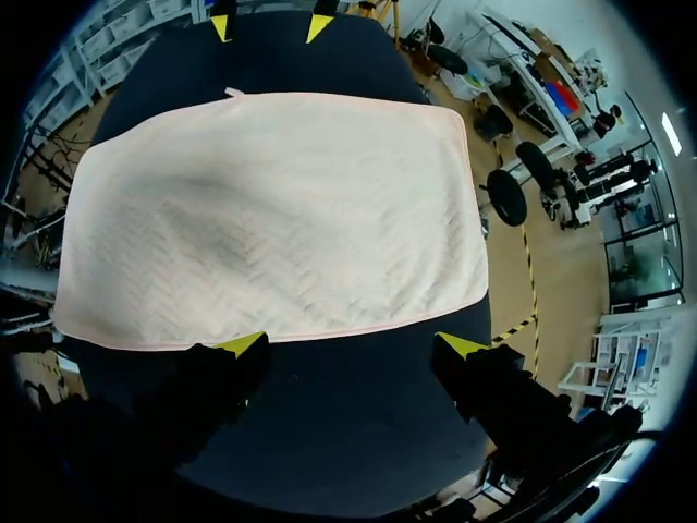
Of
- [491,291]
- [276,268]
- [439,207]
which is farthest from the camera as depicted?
[491,291]

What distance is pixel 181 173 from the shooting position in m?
0.23

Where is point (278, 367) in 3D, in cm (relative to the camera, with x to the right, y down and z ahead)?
(-8.2, 11.8, 22.0)

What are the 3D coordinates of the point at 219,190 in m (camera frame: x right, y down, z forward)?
(-0.163, -0.083, 0.236)

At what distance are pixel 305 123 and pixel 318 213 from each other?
0.464 feet

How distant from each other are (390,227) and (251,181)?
0.18 m

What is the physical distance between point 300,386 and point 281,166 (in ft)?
0.86

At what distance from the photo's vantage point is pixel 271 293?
0.23m

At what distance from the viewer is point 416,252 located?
0.28 metres

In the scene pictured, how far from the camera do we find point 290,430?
8.18 inches

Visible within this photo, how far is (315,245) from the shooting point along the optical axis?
0.25 m

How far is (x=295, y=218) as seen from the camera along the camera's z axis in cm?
25.1

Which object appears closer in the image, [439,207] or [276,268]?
[276,268]

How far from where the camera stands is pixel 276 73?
0.28 m

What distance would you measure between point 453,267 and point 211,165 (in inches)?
13.68

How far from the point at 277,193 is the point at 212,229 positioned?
8.7cm

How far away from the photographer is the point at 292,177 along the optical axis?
0.855 feet

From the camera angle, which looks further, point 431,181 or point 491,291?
point 491,291

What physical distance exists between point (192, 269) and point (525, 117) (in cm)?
307.9

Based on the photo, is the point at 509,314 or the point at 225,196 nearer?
the point at 225,196

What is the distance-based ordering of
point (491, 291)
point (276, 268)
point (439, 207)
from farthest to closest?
point (491, 291) → point (439, 207) → point (276, 268)

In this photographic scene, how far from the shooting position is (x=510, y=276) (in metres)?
1.26

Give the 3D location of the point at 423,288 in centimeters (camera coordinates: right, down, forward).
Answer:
(8.5, 3.6, 27.2)
